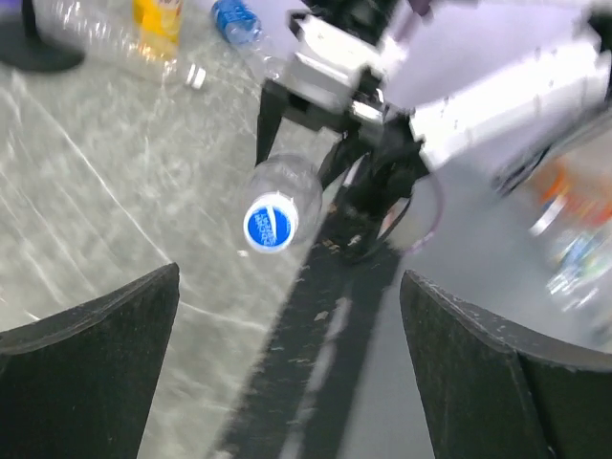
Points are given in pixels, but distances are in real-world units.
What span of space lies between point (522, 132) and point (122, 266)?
2.350 feet

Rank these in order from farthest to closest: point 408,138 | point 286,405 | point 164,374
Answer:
point 408,138, point 286,405, point 164,374

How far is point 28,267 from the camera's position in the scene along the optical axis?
1.192 feet

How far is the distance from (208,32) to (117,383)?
705 millimetres

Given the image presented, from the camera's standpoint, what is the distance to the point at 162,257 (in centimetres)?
41.9

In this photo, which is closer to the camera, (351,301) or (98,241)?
(98,241)

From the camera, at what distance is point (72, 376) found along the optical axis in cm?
8.1

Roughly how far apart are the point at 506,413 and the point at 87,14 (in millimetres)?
605

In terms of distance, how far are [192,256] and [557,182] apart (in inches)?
28.90

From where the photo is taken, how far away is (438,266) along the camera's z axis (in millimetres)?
566

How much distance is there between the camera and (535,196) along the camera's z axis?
0.765m

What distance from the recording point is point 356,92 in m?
0.227

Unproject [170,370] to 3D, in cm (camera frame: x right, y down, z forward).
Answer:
(-13.1, 13.5, 36.3)

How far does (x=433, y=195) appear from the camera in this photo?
0.653 metres

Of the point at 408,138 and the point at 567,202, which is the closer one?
the point at 408,138

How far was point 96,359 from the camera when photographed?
0.297ft

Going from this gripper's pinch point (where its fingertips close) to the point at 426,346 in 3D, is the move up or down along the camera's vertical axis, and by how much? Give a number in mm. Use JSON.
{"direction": "down", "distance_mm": 18}

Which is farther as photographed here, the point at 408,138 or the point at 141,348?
the point at 408,138

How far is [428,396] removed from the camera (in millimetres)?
114

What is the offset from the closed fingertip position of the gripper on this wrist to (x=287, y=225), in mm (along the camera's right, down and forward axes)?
(-4, -21, 58)

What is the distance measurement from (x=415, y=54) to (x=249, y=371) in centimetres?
60.1

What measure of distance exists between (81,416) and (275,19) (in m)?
0.766

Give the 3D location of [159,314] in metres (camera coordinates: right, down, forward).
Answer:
(-0.050, 0.028, 0.129)

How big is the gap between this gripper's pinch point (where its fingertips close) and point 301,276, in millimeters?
325

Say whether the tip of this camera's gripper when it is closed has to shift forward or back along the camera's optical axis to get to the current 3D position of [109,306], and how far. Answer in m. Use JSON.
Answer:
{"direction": "back", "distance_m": 0.048}

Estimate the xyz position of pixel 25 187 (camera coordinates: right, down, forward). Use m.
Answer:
(-0.305, -0.048, 0.403)

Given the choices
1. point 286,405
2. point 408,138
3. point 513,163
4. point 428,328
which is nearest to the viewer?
point 428,328
